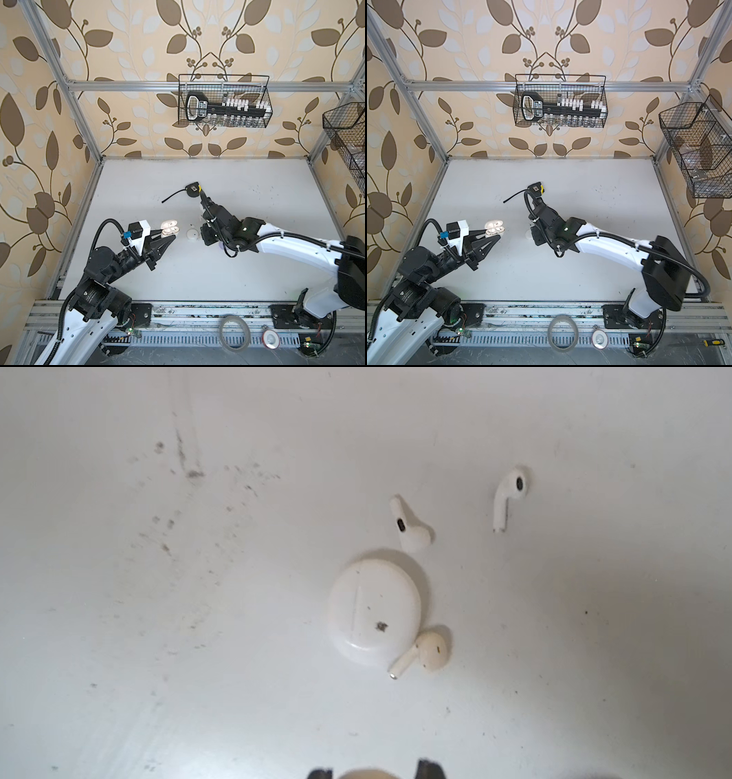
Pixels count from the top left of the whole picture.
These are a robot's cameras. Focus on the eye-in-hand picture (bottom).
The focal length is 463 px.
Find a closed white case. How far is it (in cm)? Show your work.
Pixel: (373, 606)
Edge pixels: (328, 597), (422, 625)
Apparent size = √((422 - 328)² + (625 - 597)²) = 98 px
Real size ≈ 4.8 cm
Depth = focal length · real size / apparent size = 463 · 4.8 / 98 = 22.7 cm
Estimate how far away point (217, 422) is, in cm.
29.2
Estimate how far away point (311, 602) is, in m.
0.255
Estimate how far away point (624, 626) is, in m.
0.226
